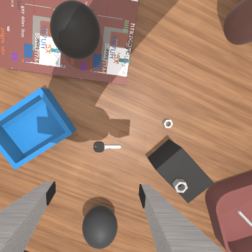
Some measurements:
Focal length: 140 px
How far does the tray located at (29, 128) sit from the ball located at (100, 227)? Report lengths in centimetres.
18.7cm
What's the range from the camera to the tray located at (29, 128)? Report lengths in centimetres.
20.9cm
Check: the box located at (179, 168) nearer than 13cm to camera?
no
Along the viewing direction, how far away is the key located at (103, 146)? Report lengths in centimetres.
23.0cm
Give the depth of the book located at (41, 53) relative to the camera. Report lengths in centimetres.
18.1cm
